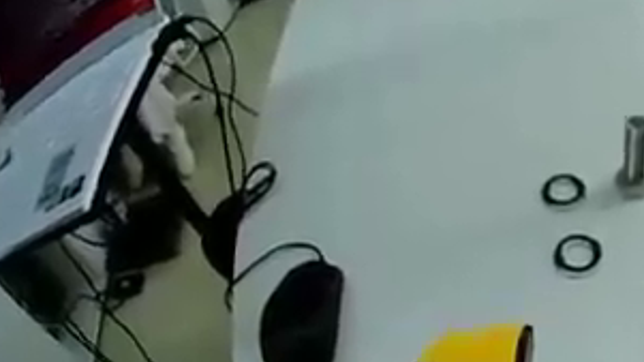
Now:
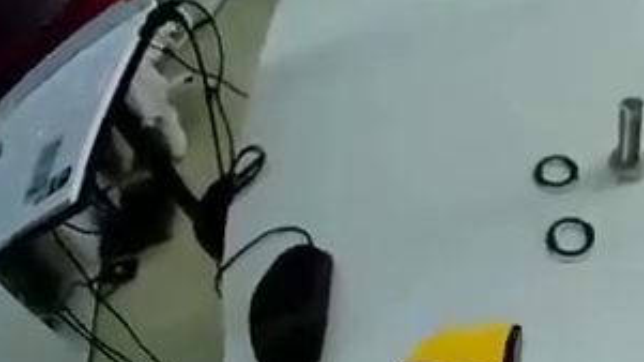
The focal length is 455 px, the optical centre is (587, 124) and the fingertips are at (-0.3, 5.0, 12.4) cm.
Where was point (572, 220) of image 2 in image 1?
[579, 237]
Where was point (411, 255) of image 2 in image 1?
[421, 271]
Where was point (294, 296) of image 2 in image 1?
[303, 309]
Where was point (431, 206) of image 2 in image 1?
[440, 224]
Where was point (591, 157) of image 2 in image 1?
[598, 175]
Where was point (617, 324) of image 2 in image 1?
[623, 339]
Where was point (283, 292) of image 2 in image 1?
[293, 305]
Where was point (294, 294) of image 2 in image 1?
[303, 307]
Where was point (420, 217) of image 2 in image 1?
[429, 234]
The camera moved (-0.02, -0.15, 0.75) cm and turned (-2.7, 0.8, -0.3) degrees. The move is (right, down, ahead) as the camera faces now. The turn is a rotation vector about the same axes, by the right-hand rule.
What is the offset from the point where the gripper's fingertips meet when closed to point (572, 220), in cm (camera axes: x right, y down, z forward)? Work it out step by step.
Match in image 1: (579, 237)
Lens distortion: small
With the camera's turn undone = (579, 237) rotated by (2.7, -0.8, 0.3) degrees = (572, 214)
Parallax in y = 214 - 220 = -6 px, too small to triangulate
Depth by eye ≈ 33.5 cm
Right of the camera = (x - centre x) · depth / focal length = (572 - 587) · 33.5 / 455 = -1.1 cm
Down from the camera = (y - centre y) · depth / focal length = (220 - 124) · 33.5 / 455 = 7.1 cm
Offset = (right, down, depth) - fingertips = (-1.1, 7.1, 33.5) - (-0.3, 5.0, 12.4) = (-0.8, 2.1, 21.1) cm
If I closed now, would that point be between the fingertips? no
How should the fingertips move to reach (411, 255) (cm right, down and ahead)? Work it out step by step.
Match in image 1: (421, 271)
Lens distortion: too large to triangulate
Depth by eye ≈ 31.3 cm
Right of the camera ≈ -13.2 cm
Down from the camera ≈ 9.8 cm
Offset = (right, down, depth) - fingertips = (-13.2, 9.8, 31.3) - (-0.3, 5.0, 12.4) = (-12.9, 4.8, 18.9) cm
If I closed now, would that point be between the fingertips? no
